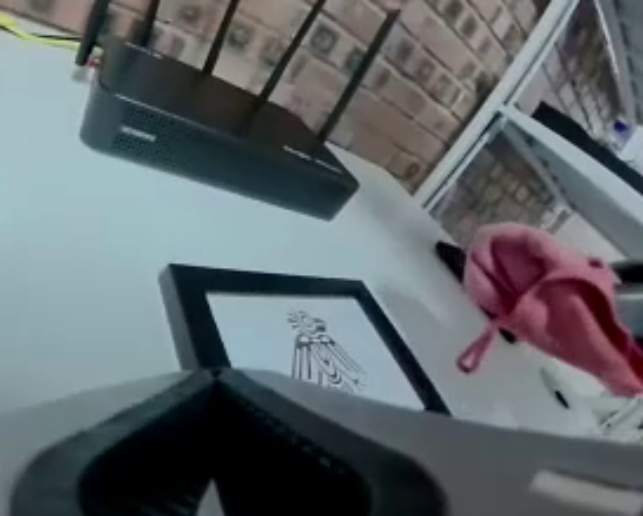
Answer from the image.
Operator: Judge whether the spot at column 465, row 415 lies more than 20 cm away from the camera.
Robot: yep
